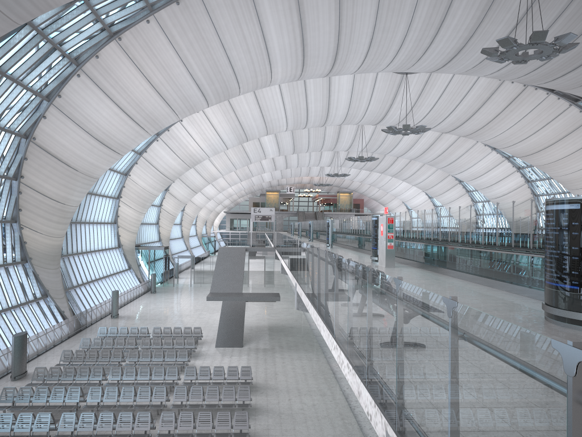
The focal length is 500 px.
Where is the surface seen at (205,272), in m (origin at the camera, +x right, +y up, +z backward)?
(-8.85, -5.62, -52.15)

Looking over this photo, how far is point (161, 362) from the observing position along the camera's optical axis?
918 inches

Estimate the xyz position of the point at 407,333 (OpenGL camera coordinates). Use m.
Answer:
(0.75, -0.73, -3.22)

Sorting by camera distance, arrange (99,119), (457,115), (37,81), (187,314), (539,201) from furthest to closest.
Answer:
(457,115), (187,314), (99,119), (37,81), (539,201)

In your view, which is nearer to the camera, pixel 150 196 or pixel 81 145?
pixel 81 145

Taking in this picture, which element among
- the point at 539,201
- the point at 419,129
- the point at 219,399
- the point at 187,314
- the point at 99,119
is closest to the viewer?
the point at 539,201

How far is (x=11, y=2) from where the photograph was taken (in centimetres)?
1341

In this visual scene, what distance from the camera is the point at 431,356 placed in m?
2.77

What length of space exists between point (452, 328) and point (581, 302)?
18.5 ft

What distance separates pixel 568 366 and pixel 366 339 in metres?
2.97

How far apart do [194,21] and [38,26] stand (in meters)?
7.39

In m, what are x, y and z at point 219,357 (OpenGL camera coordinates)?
(-3.47, -6.71, -24.35)

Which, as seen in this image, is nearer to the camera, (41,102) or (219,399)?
(219,399)

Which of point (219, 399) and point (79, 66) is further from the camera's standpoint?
point (79, 66)

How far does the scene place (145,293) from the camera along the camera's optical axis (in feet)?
152

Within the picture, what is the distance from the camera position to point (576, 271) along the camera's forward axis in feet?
23.3

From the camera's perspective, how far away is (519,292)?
10788 mm

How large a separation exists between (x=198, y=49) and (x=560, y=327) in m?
23.0

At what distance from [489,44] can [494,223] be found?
18.1m

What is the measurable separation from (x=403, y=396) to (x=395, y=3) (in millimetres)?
26077

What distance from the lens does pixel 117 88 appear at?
25994mm

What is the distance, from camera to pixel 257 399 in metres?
18.5

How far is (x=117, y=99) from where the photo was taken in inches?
1045
